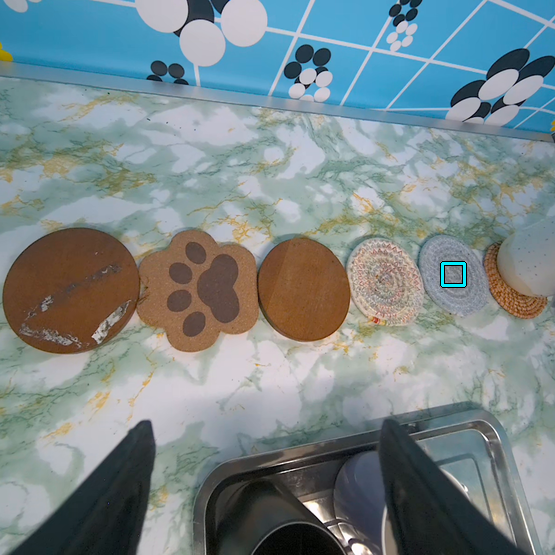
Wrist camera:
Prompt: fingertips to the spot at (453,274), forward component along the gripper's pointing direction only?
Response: The spot at (453,274): 0.301 m.

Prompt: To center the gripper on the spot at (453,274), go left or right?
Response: Right, I think.

